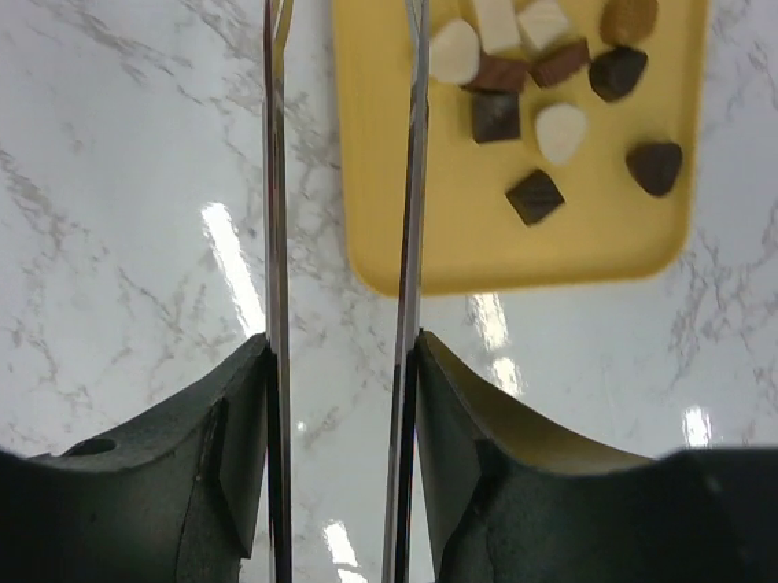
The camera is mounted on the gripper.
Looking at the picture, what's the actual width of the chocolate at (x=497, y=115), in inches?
1.1 in
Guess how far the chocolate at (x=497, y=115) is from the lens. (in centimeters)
31.2 cm
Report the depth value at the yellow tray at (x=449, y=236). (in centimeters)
34.4 cm
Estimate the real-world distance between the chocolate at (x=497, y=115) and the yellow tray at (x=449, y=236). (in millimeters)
78 mm
